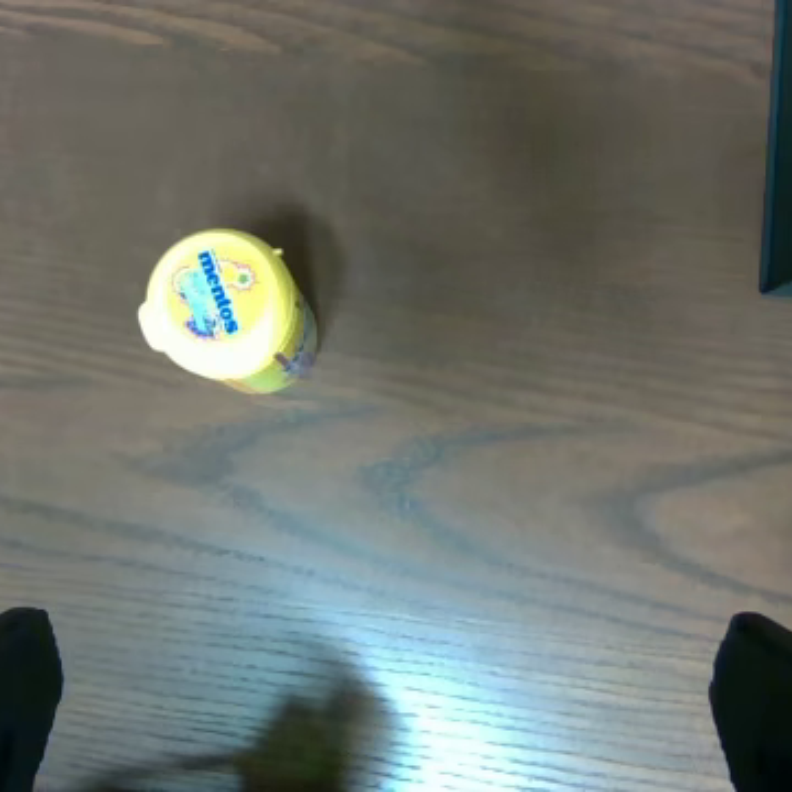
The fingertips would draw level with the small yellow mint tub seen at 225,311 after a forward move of 17.9 cm.
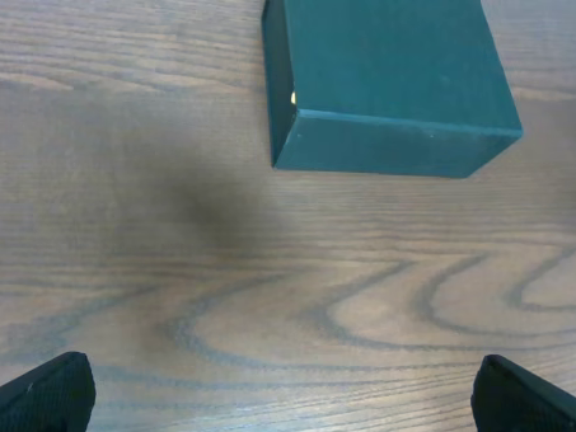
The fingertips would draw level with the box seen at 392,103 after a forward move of 26.0 cm.
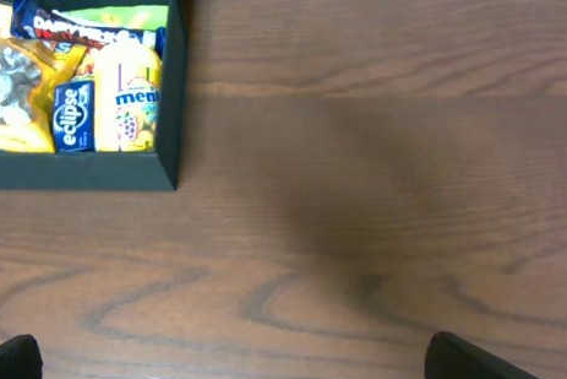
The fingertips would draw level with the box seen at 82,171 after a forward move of 25.5 cm.
